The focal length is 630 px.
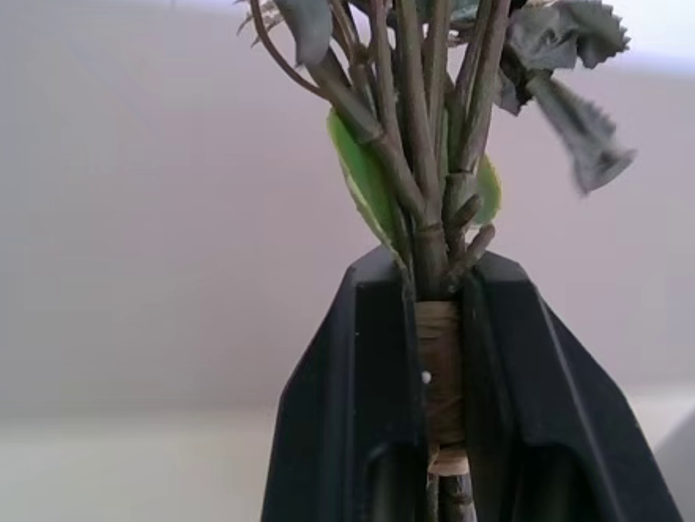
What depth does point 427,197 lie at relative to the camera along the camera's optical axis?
0.090 meters

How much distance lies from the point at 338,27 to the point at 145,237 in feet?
0.911

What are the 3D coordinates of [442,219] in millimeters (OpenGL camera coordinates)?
(14, 6, -91)

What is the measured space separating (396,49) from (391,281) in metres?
0.038

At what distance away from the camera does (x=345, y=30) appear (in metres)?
0.092

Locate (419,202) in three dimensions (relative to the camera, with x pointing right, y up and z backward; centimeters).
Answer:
(1.1, 0.9, -9.0)

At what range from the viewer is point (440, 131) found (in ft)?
0.306

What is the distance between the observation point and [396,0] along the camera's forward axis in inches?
3.68

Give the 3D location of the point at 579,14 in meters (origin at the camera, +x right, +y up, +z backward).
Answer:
(0.040, 0.043, -0.104)

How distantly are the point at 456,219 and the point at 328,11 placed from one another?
0.037 metres

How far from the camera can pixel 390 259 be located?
91 mm

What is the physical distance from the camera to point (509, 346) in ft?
0.233

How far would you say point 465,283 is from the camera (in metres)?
0.087

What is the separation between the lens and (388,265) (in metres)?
0.089

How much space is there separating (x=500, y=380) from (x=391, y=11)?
5.9 cm

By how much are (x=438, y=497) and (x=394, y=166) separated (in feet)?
0.155

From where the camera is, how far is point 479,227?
95mm
